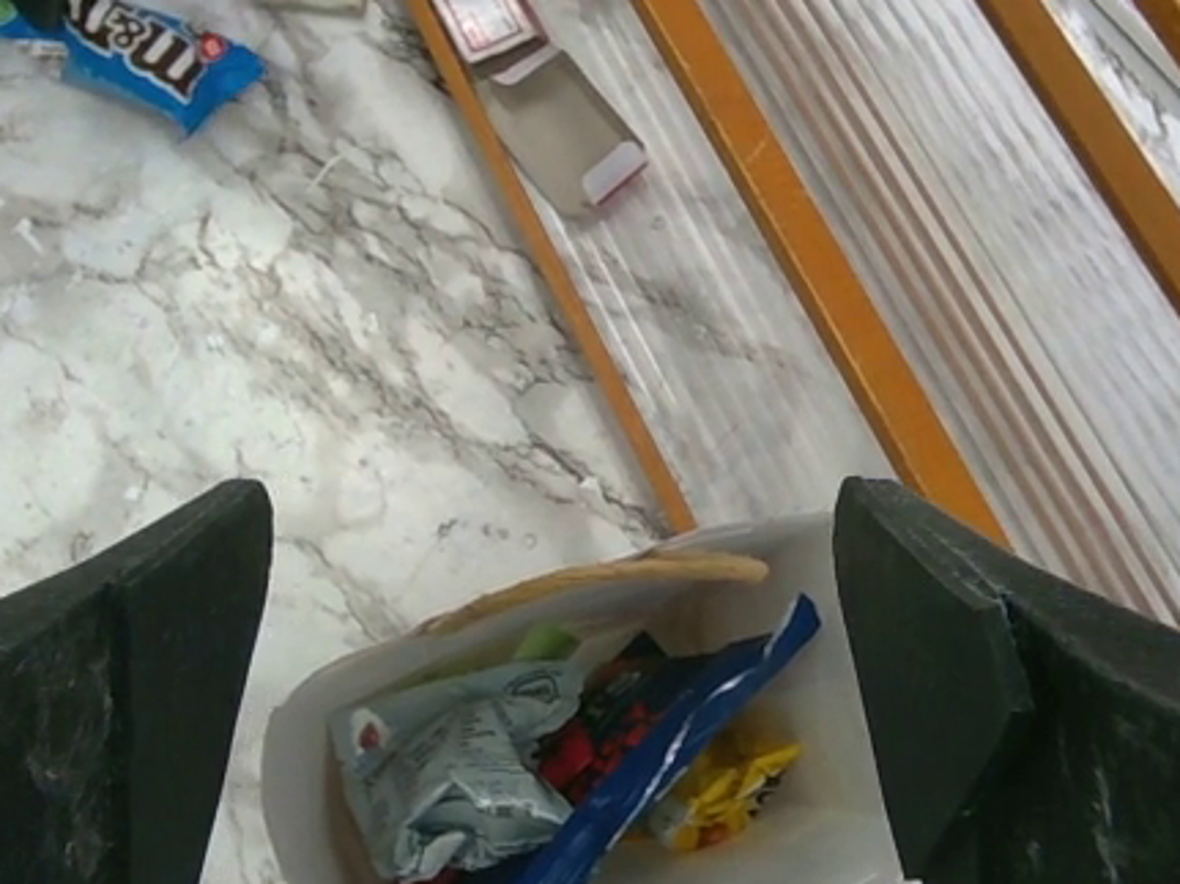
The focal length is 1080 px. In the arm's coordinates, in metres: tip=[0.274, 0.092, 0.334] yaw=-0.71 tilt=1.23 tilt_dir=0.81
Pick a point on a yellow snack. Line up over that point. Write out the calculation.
Yellow snack: pixel (715, 800)
Going straight down, the gripper lands at: (477, 648)
Error right in the picture ≈ 0.078 m
Error up in the picture ≈ -0.049 m
Picture right, in the arm's axes = (cos(yaw), sin(yaw)) = (cos(-0.71), sin(-0.71)) = (0.758, -0.652)
Picture up, in the arm's axes = (-sin(yaw), cos(yaw)) = (0.652, 0.758)
Move = error right × picture right + error up × picture up = 0.078 × (0.758, -0.652) + (-0.049) × (0.652, 0.758) = (0.027, -0.088) m
Goal = tip + move = (0.274, 0.092) + (0.027, -0.088) = (0.301, 0.004) m
Distance to move = √(0.027² + (-0.088)²) = 0.092 m
Lined up to begin with (within 0.02 m)? 0.092 ≥ 0.02, so no
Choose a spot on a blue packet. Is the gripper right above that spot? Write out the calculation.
Blue packet: pixel (132, 53)
Going straight down, the gripper lands at: (477, 648)
Error right in the picture ≈ -0.155 m
Error up in the picture ≈ 0.257 m
Picture right, in the arm's axes = (cos(yaw), sin(yaw)) = (cos(-0.71), sin(-0.71)) = (0.758, -0.652)
Picture up, in the arm's axes = (-sin(yaw), cos(yaw)) = (0.652, 0.758)
Move = error right × picture right + error up × picture up = -0.155 × (0.758, -0.652) + 0.257 × (0.652, 0.758) = (0.050, 0.296) m
Goal = tip + move = (0.274, 0.092) + (0.050, 0.296) = (0.324, 0.388) m
Distance to move = √(0.050² + 0.296²) = 0.300 m
Lined up (within 0.02 m)? 0.300 ≥ 0.02, so no
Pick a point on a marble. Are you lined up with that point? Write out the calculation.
Marble: pixel (94, 318)
Going straight down, the gripper lands at: (477, 648)
Error right in the picture ≈ -0.166 m
Error up in the picture ≈ 0.147 m
Picture right, in the arm's axes = (cos(yaw), sin(yaw)) = (cos(-0.71), sin(-0.71)) = (0.758, -0.652)
Picture up, in the arm's axes = (-sin(yaw), cos(yaw)) = (0.652, 0.758)
Move = error right × picture right + error up × picture up = -0.166 × (0.758, -0.652) + 0.147 × (0.652, 0.758) = (-0.030, 0.220) m
Goal = tip + move = (0.274, 0.092) + (-0.030, 0.220) = (0.244, 0.312) m
Distance to move = √((-0.030)² + 0.220²) = 0.222 m
Lined up (within 0.02 m)? 0.222 ≥ 0.02, so no
